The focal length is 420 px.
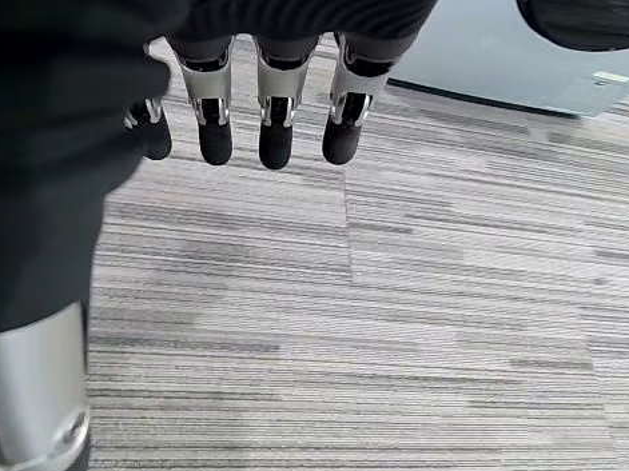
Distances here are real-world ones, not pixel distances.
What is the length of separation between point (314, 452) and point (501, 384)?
1.105 ft

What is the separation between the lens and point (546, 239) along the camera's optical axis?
0.895 metres

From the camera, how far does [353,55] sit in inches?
4.31

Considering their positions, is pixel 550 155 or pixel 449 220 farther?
pixel 550 155

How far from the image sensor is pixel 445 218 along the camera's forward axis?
32.66 inches

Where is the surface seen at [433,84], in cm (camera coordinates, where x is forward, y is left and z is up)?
(93.6, -24.0, 31.3)

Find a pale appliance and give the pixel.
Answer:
(538, 24)

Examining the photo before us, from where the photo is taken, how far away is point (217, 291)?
62.2 cm

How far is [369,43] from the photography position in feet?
0.315

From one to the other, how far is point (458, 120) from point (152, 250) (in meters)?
0.689

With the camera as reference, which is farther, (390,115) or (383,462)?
(390,115)

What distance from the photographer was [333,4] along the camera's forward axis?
3.04 inches

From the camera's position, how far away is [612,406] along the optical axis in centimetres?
79.0

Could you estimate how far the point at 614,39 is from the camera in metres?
0.827

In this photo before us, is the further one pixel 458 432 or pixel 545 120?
pixel 545 120

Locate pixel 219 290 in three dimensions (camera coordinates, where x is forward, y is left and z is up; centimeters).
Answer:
(62.4, 14.5, -8.4)

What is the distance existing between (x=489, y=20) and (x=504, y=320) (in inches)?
20.58

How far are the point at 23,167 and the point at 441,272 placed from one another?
777mm
